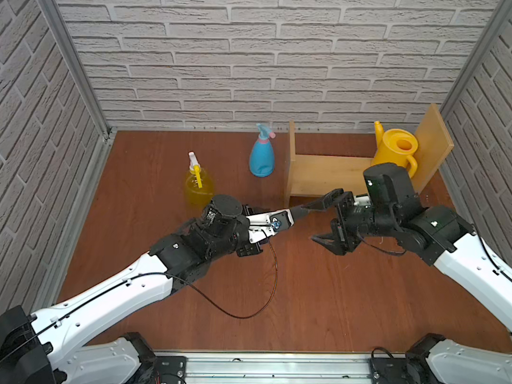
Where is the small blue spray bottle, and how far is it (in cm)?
(261, 160), 105.4 cm
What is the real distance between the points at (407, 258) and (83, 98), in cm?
108.7
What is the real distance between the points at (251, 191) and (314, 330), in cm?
42.9
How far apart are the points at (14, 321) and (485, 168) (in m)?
1.141
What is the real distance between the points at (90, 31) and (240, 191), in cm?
63.3
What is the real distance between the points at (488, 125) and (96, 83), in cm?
119.9
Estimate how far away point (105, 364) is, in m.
0.562
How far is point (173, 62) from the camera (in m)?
1.060
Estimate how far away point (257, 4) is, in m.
0.916
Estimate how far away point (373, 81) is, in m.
1.110
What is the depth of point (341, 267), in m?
0.917
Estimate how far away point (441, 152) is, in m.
0.821
